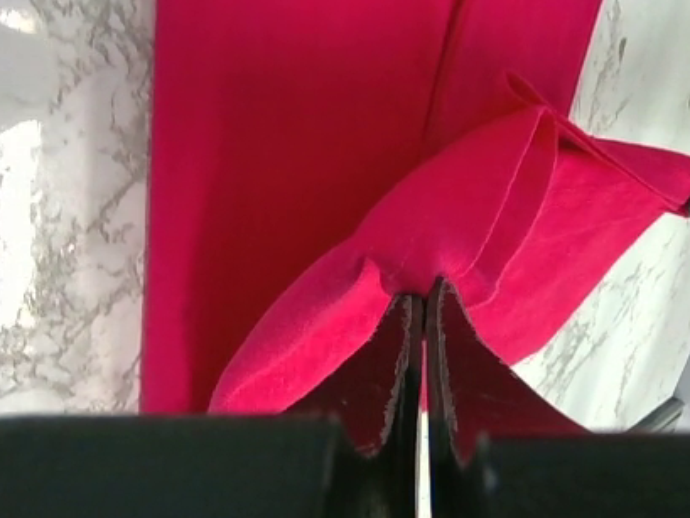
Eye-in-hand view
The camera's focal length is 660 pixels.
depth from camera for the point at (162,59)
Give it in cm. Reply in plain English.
The z-distance from the camera to the point at (162,59) is 18.1cm.

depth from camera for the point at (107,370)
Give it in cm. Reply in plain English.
The z-distance from the camera to the point at (107,370) is 22.1cm.

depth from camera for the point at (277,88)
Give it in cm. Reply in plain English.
The z-distance from the camera to the point at (277,88) is 20.7cm.

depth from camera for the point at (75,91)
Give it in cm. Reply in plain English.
The z-distance from the camera to the point at (75,91) is 17.5cm.

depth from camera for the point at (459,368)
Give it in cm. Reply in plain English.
The z-distance from the camera to the point at (459,368) is 9.3cm.

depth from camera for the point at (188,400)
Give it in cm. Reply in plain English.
The z-distance from the camera to the point at (188,400) is 24.4cm.

